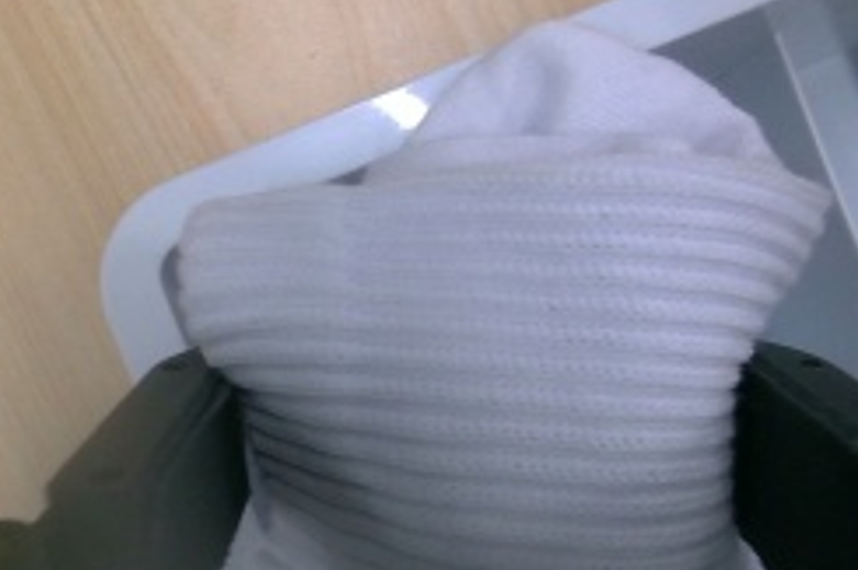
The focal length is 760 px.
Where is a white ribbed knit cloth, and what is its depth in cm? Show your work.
Pixel: (478, 319)
Endpoints: (216, 364), (728, 417)
Size in the image = √((728 - 216)² + (417 - 364)²) = 515 px
True size ≈ 5.7 cm
Depth = focal length · true size / size in the image = 760 · 5.7 / 515 = 8.4 cm
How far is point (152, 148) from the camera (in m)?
0.191
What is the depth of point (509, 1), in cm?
19.4
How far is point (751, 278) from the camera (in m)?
0.080
